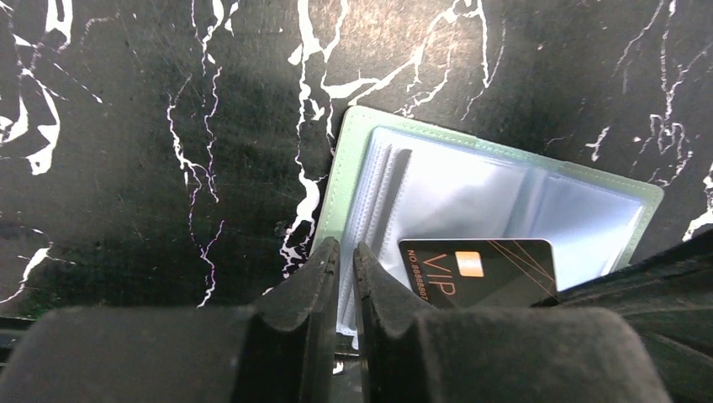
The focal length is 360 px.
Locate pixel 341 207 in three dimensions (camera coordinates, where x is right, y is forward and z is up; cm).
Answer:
(-0.4, 15.8, -0.1)

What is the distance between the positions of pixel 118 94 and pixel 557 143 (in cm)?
18.5

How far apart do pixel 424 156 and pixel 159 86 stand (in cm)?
10.8

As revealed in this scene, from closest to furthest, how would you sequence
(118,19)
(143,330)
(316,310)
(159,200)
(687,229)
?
(143,330) < (316,310) < (118,19) < (159,200) < (687,229)

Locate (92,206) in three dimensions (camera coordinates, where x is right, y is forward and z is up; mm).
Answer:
(-107, 149, -1)

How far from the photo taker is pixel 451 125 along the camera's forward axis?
156 mm

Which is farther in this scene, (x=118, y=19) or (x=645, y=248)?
(x=645, y=248)

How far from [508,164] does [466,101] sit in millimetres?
34

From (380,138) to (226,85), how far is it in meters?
0.064

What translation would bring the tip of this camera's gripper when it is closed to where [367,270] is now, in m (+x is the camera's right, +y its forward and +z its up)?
(0.008, -0.043, -0.002)

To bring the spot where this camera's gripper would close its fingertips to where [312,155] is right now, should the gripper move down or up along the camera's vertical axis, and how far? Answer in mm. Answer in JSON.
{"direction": "up", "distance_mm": 38}

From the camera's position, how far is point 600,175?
16.7 centimetres

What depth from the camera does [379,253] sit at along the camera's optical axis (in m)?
0.163

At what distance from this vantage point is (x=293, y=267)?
16.9 centimetres

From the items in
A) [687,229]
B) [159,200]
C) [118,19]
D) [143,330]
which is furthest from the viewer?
[687,229]

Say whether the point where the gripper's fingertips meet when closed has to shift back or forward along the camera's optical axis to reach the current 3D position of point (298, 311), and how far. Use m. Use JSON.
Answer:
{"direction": "back", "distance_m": 0.072}

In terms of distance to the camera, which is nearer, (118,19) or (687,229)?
(118,19)

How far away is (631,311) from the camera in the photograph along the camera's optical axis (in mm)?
102

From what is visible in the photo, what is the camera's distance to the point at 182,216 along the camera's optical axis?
0.508ft

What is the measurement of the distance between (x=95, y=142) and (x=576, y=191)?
0.681 ft

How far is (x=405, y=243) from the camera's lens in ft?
0.469

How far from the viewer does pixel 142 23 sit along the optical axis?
5.12 inches

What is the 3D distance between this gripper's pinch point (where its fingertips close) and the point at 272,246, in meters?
0.036

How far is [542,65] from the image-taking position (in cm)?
15.2

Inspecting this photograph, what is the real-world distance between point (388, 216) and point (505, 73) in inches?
3.04

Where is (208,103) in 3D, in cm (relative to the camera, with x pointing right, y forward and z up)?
(-5.5, 14.2, 4.0)

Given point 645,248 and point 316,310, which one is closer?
point 316,310
